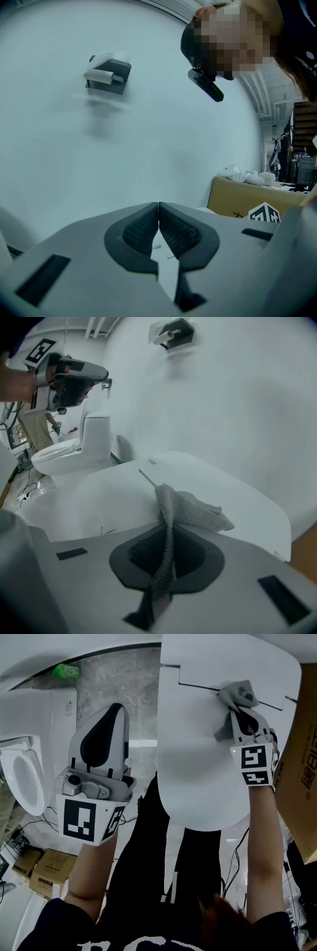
### From the camera's point of view, is the lid located at [235, 488] or the cloth located at [183, 509] farther away?
lid

### Find the distance between pixel [169, 509] and the camera. Report lengths in centimeters. Round it. Just the number.
11

### Camera-to-pixel [233, 435] range, in centimeters? Round it. Just the number.
24

